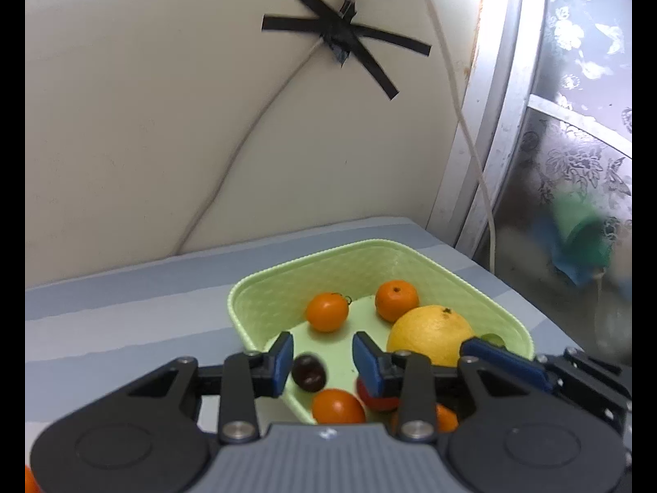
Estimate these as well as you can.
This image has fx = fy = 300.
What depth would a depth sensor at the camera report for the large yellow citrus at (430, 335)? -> Around 16.9 cm
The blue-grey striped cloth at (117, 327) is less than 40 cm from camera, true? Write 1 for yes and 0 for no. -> 1
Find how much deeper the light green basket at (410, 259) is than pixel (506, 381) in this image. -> Around 19.0 cm
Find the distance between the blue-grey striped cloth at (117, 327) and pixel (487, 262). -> Around 56.0 cm
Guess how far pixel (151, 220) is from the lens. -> Around 28.0 cm
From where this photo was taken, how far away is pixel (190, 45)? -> Around 21.2 cm
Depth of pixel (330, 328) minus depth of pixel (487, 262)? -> Around -28.4 cm
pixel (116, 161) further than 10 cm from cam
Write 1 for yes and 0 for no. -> 1
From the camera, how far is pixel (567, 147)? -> Around 33.0 cm
